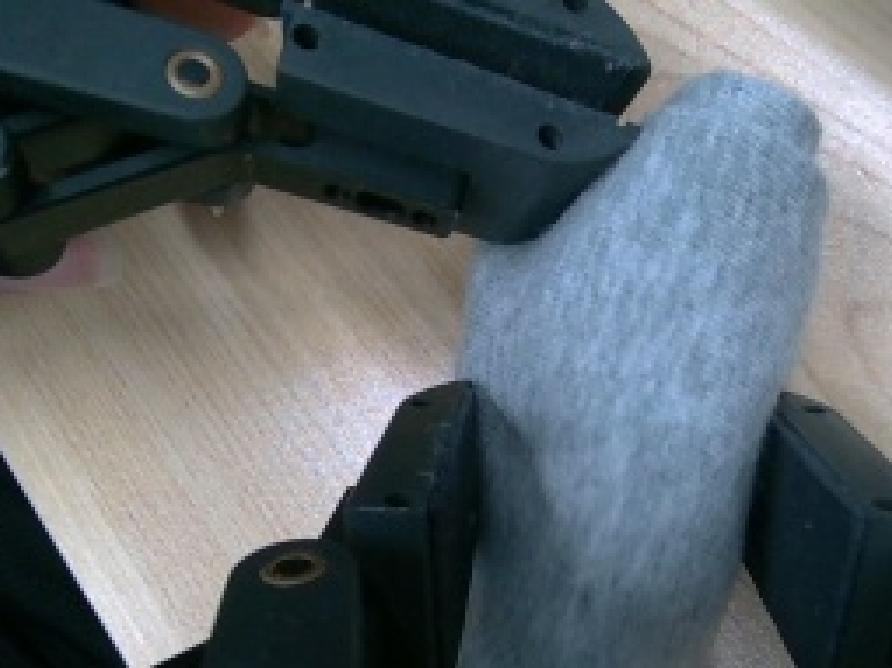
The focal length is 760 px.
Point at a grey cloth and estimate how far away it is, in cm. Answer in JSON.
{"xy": [631, 473], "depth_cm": 7.5}
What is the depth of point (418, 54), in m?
0.081
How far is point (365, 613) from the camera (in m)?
0.065
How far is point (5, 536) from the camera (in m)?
0.200
